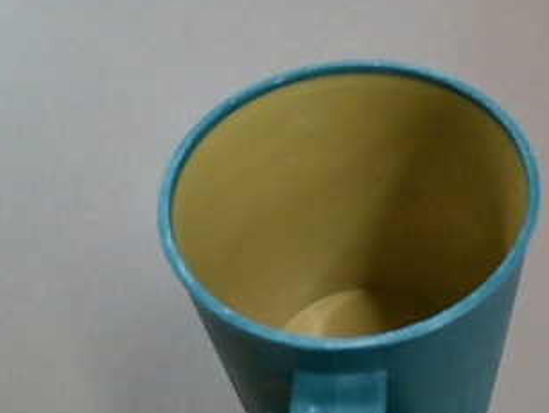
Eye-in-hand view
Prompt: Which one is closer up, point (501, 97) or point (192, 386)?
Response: Point (192, 386)

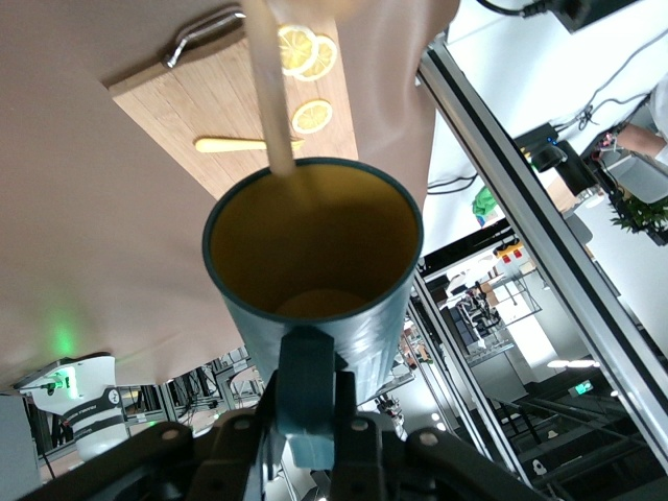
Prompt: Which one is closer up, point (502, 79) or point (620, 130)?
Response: Point (502, 79)

